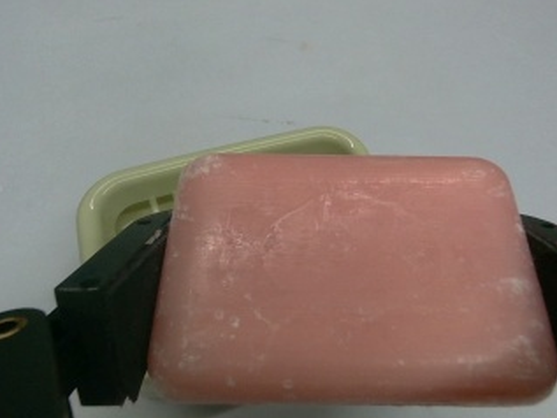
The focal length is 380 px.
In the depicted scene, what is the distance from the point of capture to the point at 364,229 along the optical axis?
0.246 ft

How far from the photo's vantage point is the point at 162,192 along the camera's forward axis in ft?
0.545

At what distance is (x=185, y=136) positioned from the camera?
8.29 inches

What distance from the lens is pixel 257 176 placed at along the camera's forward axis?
0.266ft

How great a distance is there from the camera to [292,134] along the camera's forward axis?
0.173 meters

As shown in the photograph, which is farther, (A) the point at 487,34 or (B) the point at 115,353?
(A) the point at 487,34

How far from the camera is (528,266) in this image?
71 mm

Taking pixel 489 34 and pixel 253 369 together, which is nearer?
pixel 253 369

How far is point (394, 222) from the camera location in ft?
0.246

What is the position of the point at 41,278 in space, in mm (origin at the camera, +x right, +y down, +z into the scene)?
(-101, 30, 168)

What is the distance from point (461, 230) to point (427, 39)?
0.239 meters

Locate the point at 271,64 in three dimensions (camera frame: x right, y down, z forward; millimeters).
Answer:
(-4, -92, 243)

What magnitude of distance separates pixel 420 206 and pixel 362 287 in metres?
0.021

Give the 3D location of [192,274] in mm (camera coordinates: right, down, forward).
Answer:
(-16, 12, 73)

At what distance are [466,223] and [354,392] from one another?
0.128 ft

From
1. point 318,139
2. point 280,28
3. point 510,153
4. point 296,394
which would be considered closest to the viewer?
point 296,394

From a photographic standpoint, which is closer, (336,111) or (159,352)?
(159,352)

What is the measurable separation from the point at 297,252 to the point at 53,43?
0.249 m

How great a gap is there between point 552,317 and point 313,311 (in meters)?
0.048

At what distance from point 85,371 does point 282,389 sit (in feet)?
0.110

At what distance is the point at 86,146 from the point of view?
205mm

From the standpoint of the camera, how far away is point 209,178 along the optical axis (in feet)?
0.268

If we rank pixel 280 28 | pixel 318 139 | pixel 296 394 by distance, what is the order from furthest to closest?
pixel 280 28
pixel 318 139
pixel 296 394
